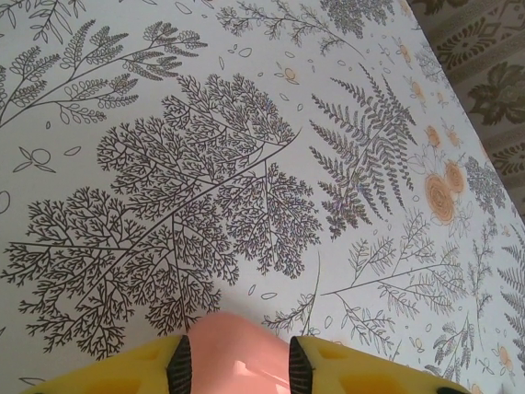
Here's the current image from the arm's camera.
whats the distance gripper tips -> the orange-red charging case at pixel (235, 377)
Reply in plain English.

About 2.9cm straight-line.

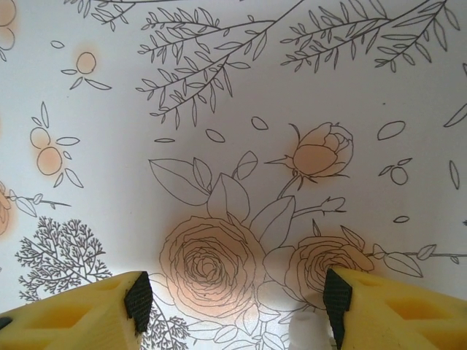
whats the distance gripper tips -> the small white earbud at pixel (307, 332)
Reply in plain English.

About 3.1cm straight-line.

